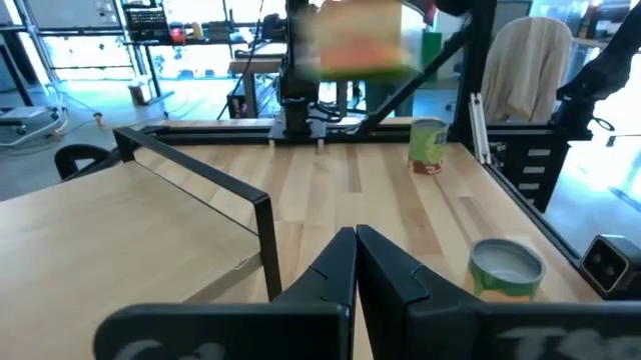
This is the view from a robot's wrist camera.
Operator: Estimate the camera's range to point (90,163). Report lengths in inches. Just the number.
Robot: 24.6
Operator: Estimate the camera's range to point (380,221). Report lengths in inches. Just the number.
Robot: 18.1
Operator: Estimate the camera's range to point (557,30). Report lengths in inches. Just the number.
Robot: 75.1
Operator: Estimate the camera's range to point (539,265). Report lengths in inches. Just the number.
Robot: 11.7
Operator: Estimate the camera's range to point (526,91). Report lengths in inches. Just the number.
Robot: 81.0
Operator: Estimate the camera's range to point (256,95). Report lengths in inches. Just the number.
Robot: 80.6
